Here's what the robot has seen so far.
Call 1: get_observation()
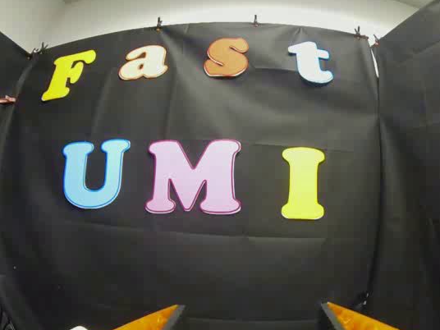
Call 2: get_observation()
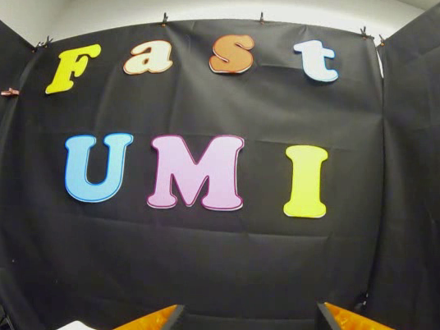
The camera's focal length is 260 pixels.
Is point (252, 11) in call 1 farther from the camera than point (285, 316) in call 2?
yes
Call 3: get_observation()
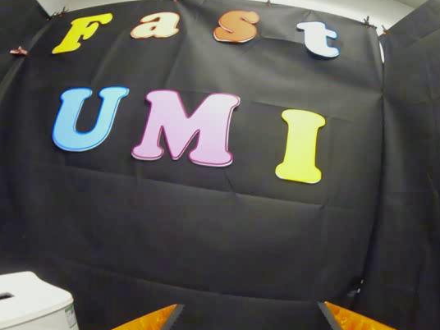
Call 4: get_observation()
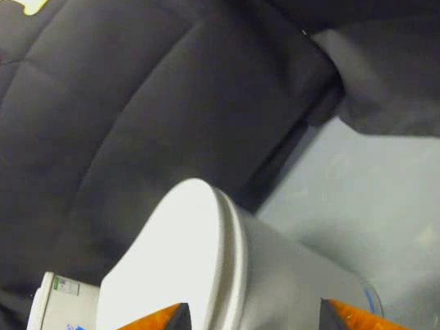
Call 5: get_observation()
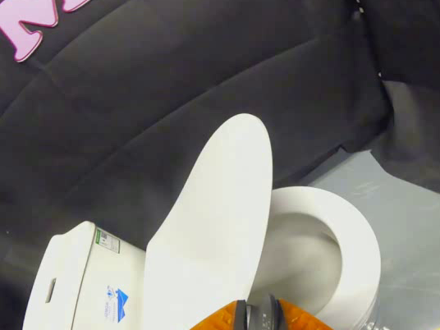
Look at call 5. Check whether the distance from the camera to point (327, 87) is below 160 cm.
yes
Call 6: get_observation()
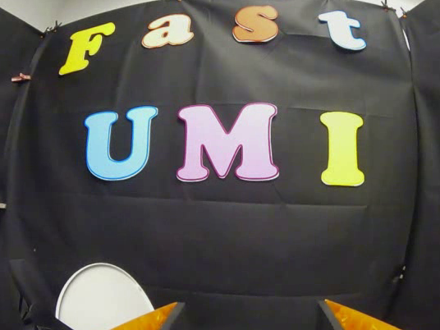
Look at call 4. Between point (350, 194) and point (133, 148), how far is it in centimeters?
63.7
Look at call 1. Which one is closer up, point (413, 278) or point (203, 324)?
point (413, 278)
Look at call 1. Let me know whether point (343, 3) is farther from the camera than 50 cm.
yes
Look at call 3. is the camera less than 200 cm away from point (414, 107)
yes
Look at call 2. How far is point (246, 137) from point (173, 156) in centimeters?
29.7
